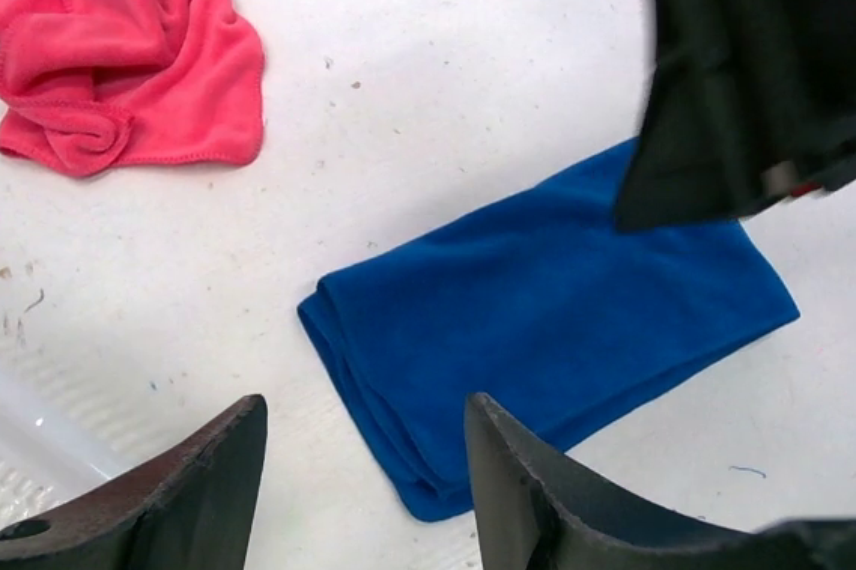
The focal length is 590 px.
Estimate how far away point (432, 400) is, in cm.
35.0
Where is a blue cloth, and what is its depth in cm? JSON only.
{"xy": [537, 307], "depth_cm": 37.7}
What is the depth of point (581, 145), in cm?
42.6
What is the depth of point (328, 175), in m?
0.397
